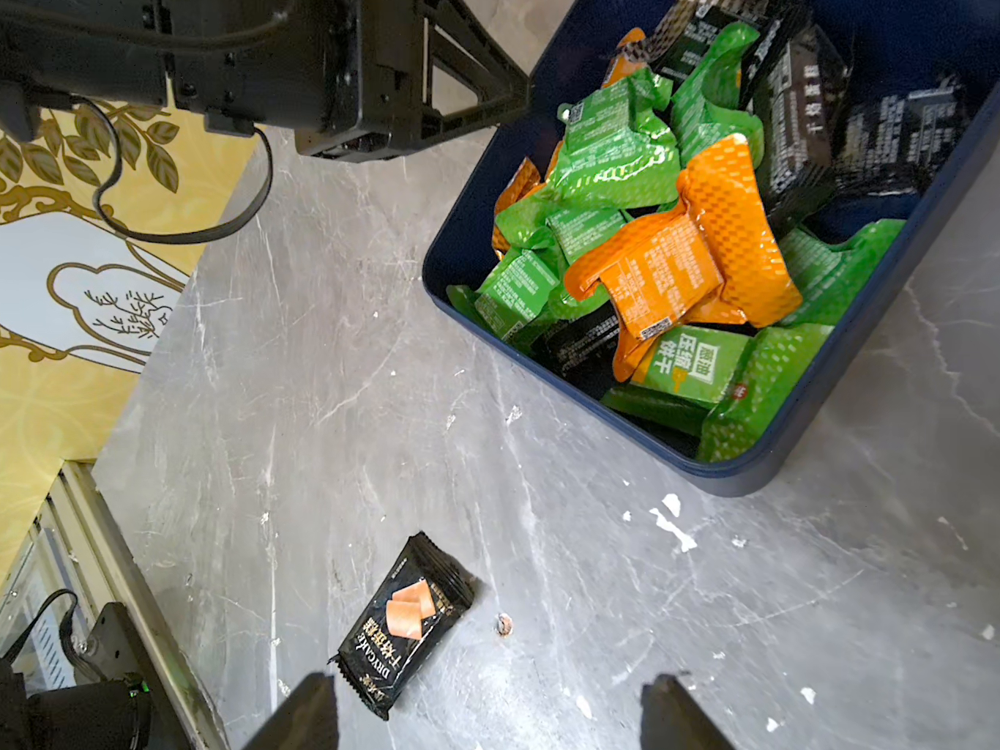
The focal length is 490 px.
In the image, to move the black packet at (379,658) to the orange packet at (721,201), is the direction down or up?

up

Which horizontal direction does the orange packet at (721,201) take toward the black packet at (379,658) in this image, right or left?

left

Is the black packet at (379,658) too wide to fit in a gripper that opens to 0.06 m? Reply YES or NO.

NO

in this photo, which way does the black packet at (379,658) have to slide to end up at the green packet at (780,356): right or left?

right

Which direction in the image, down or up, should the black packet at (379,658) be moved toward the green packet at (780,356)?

up

